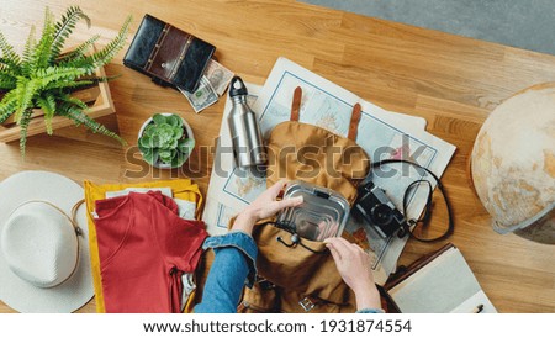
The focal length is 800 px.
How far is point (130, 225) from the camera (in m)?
1.99
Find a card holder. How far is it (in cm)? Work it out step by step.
Position in the image: (168, 54)
Edge pixels: (133, 40), (204, 69)
Size in pixels = sqrt((204 - 133)^2 + (69 - 40)^2) = 77 px
Physical size: about 18.8 cm
Distance from the camera = focal length * physical size / size in pixels = 800 * 18.8 / 77 = 195.3 cm
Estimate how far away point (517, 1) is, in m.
2.38
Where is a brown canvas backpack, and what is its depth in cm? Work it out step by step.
Position in the image: (278, 246)
Edge pixels: (290, 310), (300, 88)
Size in pixels = sqrt((300 - 290)^2 + (310 - 88)^2) = 222 px
Physical size: about 53.9 cm
Distance from the camera = focal length * physical size / size in pixels = 800 * 53.9 / 222 = 194.2 cm
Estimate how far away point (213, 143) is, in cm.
201.5
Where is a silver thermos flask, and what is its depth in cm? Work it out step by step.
Position in the image: (246, 132)
Edge pixels: (234, 77), (255, 175)
Size in pixels = sqrt((255 - 234)^2 + (175 - 77)^2) = 100 px
Physical size: about 24.8 cm
Distance from the camera = focal length * physical size / size in pixels = 800 * 24.8 / 100 = 198.4 cm
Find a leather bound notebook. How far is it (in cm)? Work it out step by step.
Position in the image: (438, 285)
Edge pixels: (384, 285), (480, 286)
Size in pixels = sqrt((480 - 384)^2 + (286 - 285)^2) = 96 px
Physical size: about 23.9 cm
Distance from the camera = focal length * physical size / size in pixels = 800 * 23.9 / 96 = 199.2 cm
